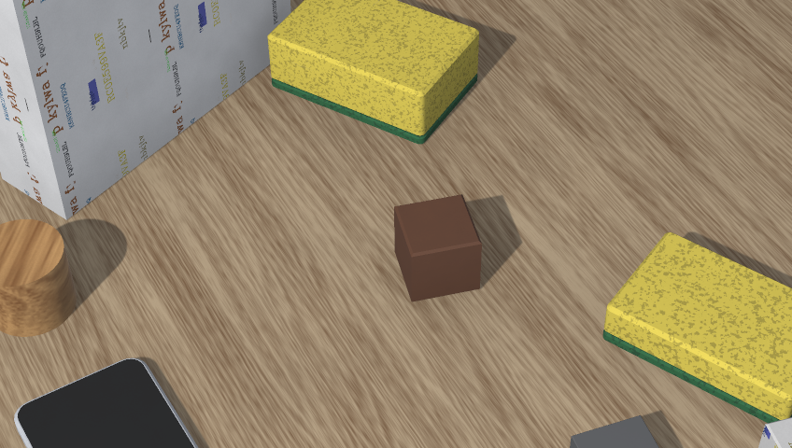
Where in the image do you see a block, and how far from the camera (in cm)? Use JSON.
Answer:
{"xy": [437, 247], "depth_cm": 77.6}

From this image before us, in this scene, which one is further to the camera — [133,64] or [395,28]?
[395,28]

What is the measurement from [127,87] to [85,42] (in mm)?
51

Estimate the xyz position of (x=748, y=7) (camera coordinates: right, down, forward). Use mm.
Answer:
(232, -142, 976)

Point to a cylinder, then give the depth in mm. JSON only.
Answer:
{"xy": [34, 278], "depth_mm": 761}

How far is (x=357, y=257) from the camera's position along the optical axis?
82.4 cm

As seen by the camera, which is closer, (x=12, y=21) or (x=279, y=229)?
(x=12, y=21)

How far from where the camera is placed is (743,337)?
29.42 inches

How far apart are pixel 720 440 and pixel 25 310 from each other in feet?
1.186

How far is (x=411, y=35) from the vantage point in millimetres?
896

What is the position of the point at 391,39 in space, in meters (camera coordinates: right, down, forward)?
(-0.003, -0.111, 0.893)

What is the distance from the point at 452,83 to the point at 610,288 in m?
0.169

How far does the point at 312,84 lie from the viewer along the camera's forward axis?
90.3 centimetres

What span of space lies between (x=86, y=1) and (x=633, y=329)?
332 mm

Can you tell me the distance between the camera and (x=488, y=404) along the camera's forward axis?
29.63 inches

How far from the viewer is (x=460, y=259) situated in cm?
78.5

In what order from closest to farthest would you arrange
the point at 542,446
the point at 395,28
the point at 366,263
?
1. the point at 542,446
2. the point at 366,263
3. the point at 395,28

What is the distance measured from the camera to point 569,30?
0.962m

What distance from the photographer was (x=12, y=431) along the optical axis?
29.29 inches
